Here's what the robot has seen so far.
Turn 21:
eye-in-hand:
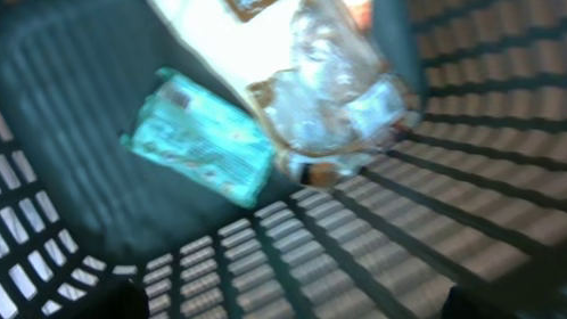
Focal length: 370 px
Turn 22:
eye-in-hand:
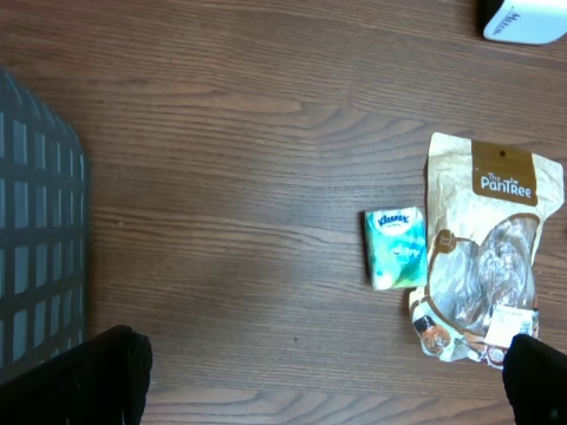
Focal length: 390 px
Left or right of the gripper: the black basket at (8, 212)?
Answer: To bring the tool in line with the black basket at (8, 212), nudge it left.
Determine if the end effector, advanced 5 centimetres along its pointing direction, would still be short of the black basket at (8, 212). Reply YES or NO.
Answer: YES
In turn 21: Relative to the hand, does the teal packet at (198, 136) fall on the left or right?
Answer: To center on the teal packet at (198, 136), the arm must translate left.
